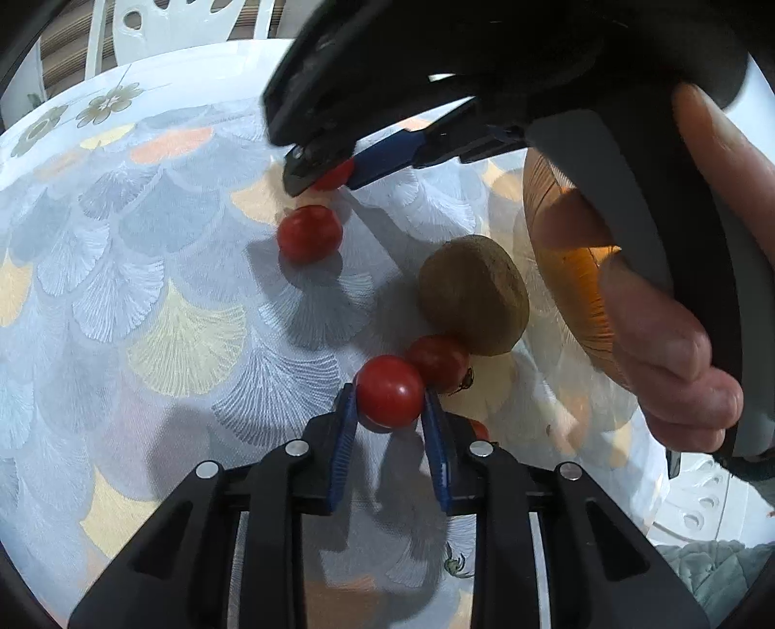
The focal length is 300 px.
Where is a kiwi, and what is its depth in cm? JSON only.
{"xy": [474, 294], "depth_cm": 12.0}
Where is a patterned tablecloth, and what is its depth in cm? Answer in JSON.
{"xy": [145, 291], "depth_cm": 10.1}
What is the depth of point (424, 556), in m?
0.11
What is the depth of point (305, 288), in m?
0.13
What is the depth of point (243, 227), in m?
0.13
